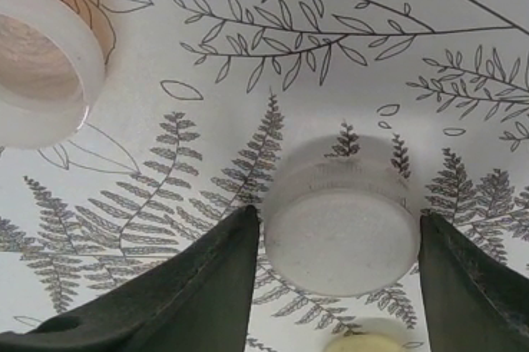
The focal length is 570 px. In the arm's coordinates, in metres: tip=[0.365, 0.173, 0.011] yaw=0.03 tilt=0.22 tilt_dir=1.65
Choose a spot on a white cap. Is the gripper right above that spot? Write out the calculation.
White cap: pixel (343, 228)
Going straight down, the gripper lands at: (336, 221)
Offset right in the picture: about 0.002 m
Offset up in the picture: about 0.008 m
Picture right, in the arm's axes = (cos(yaw), sin(yaw)) = (cos(0.03), sin(0.03)) = (1.000, 0.030)
Picture up, in the arm's axes = (-sin(yaw), cos(yaw)) = (-0.030, 1.000)
Move = offset right * picture right + offset up * picture up = 0.002 * (1.000, 0.030) + 0.008 * (-0.030, 1.000) = (0.002, 0.008) m
New position = tip + move = (0.365, 0.173) + (0.002, 0.008) = (0.367, 0.181) m
Length of the move = sqrt(0.002^2 + 0.008^2) = 0.008 m
Lined up (within 0.02 m)? 0.008 < 0.02, so yes
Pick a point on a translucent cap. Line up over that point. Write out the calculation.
Translucent cap: pixel (7, 63)
Going straight down, the gripper lands at: (336, 221)
Offset right in the picture: about -0.070 m
Offset up in the picture: about 0.047 m
Picture right, in the arm's axes = (cos(yaw), sin(yaw)) = (cos(0.03), sin(0.03)) = (1.000, 0.030)
Picture up, in the arm's axes = (-sin(yaw), cos(yaw)) = (-0.030, 1.000)
Move = offset right * picture right + offset up * picture up = -0.070 * (1.000, 0.030) + 0.047 * (-0.030, 1.000) = (-0.071, 0.045) m
New position = tip + move = (0.365, 0.173) + (-0.071, 0.045) = (0.294, 0.218) m
Length of the move = sqrt((-0.071)^2 + 0.045^2) = 0.084 m
Lined up before moving (within 0.02 m)? 0.084 >= 0.02, so no
